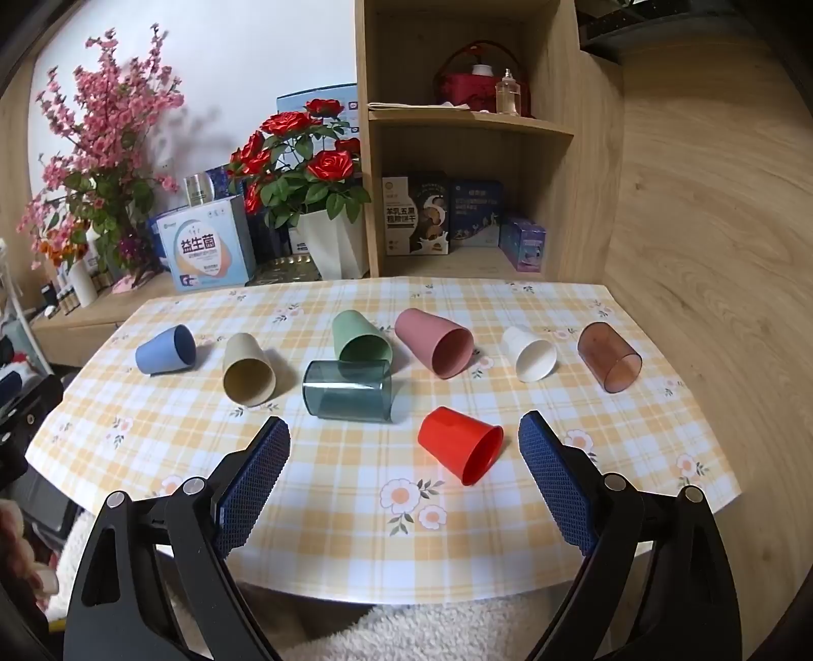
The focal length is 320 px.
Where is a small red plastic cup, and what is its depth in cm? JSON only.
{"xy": [460, 444], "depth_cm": 26.6}
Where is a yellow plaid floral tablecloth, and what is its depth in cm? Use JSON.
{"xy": [356, 534], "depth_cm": 24.5}
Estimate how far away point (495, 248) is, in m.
0.900
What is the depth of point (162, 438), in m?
0.322
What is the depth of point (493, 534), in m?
0.238
